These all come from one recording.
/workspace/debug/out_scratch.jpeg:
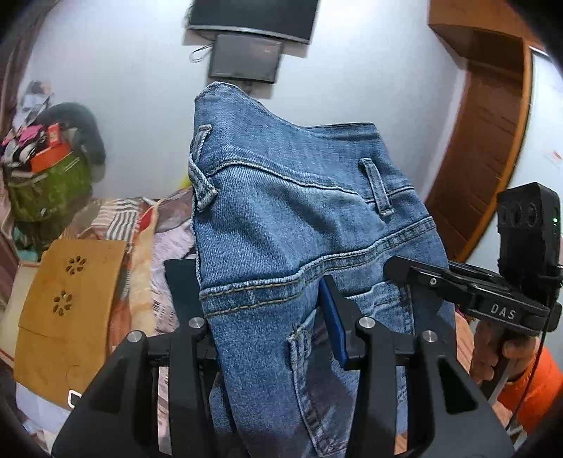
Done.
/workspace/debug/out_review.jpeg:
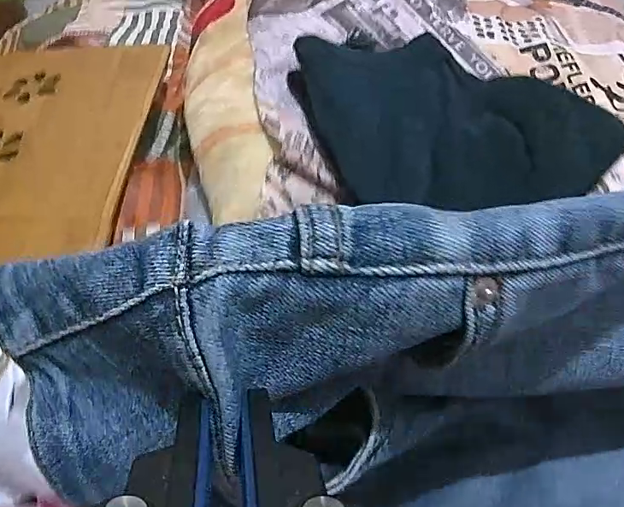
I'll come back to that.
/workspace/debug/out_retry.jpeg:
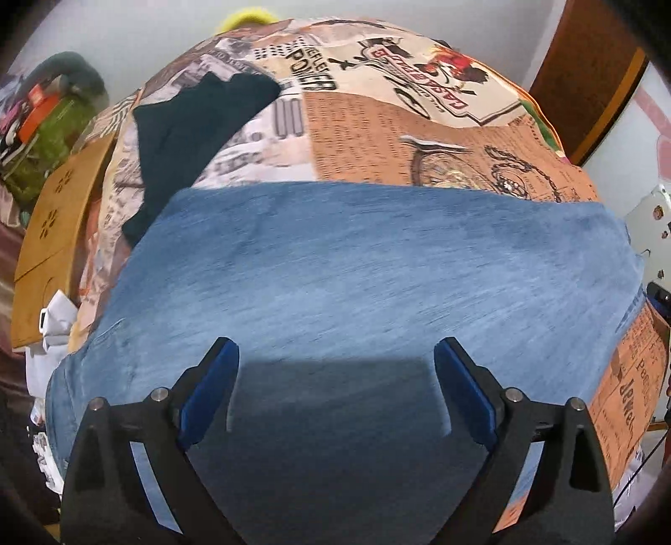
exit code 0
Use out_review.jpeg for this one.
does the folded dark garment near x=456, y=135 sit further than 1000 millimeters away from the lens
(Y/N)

N

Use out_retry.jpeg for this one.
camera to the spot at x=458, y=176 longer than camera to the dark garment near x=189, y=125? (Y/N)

N

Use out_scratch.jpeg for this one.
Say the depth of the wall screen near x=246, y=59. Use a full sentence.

The distance from the camera to the wall screen near x=246, y=59 is 946 millimeters.

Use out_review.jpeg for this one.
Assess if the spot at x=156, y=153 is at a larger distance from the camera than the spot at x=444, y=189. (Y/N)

Y

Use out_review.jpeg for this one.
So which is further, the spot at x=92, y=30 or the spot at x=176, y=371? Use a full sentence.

Comparing the spot at x=92, y=30 with the spot at x=176, y=371, the object at greater depth is the spot at x=92, y=30.

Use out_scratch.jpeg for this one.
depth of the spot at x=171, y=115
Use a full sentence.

From the lens, the spot at x=171, y=115 is about 1069 millimeters away.

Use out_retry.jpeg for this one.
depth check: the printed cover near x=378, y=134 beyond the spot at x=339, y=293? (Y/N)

Y

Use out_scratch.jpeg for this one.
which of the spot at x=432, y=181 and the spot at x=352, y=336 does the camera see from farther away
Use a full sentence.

Between the spot at x=352, y=336 and the spot at x=432, y=181, the one that lies farther from the camera is the spot at x=432, y=181.

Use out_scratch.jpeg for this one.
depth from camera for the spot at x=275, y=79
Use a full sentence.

The distance between the lens and the spot at x=275, y=79 is 1071 millimeters.

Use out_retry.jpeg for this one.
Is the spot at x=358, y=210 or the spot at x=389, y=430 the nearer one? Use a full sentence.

Of the two, the spot at x=358, y=210 and the spot at x=389, y=430, the one nearest the camera is the spot at x=389, y=430.

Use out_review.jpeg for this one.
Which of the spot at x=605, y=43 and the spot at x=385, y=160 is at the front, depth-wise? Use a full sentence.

Of the spot at x=605, y=43 and the spot at x=385, y=160, the one in front from the camera's view is the spot at x=385, y=160.

